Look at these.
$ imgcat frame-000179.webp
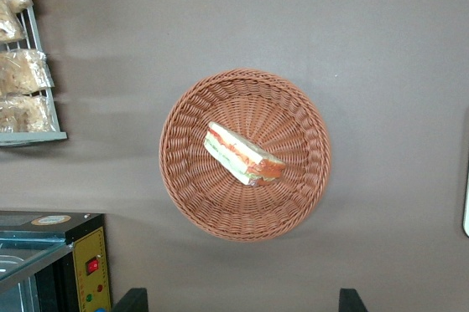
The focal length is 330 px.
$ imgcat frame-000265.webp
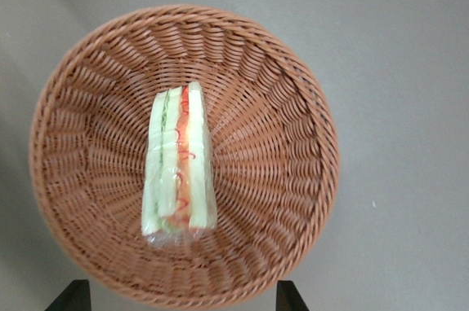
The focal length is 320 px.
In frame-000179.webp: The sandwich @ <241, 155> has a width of 0.058 meters.
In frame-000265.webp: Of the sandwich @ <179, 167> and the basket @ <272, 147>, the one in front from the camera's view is the sandwich.
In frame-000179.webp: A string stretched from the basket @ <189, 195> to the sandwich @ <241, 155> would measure 0.157 meters.
